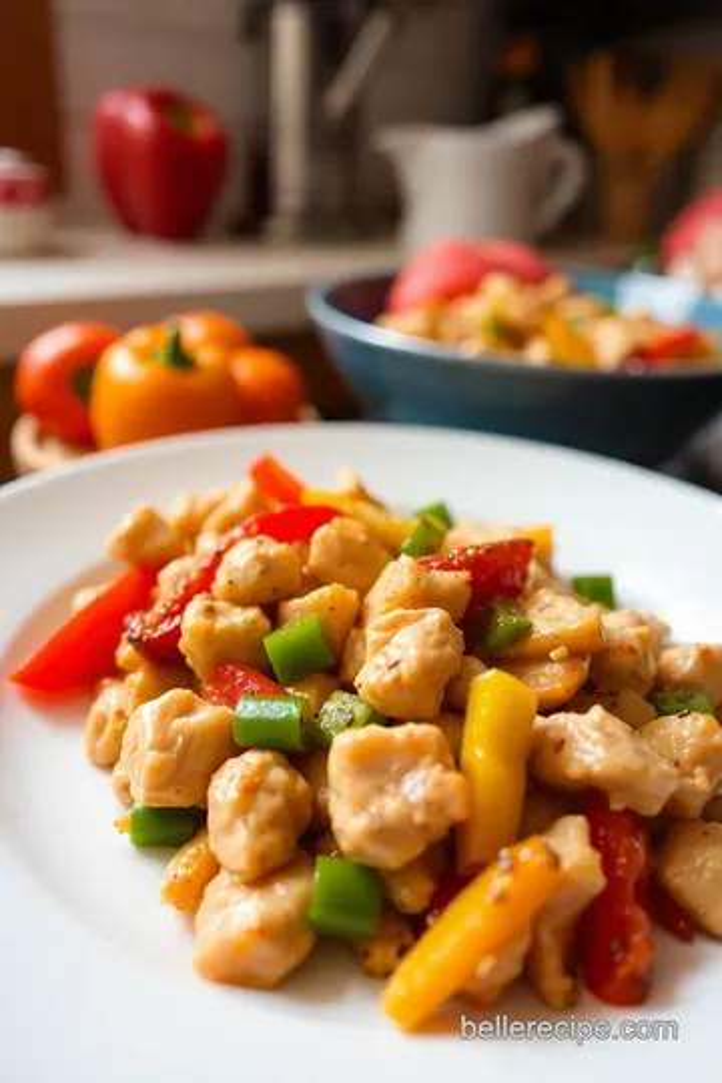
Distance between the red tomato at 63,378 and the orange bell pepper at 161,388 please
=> 68 mm
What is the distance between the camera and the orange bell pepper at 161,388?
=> 749 mm
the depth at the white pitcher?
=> 1151 mm
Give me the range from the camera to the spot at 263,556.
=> 569 mm
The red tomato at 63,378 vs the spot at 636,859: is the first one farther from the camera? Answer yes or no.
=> yes
